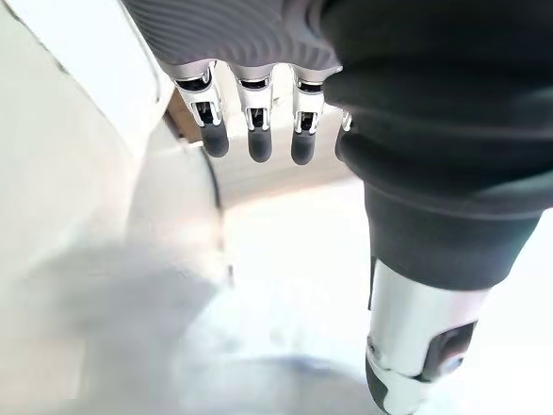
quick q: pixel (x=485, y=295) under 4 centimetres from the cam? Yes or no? No.
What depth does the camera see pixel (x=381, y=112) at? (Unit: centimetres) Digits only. 5.5
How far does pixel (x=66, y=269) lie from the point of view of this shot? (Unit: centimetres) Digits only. 42.3
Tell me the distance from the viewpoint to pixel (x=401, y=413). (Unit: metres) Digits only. 0.096
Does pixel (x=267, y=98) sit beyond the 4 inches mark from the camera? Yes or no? Yes.
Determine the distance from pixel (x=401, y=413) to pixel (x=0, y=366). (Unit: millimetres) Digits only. 445
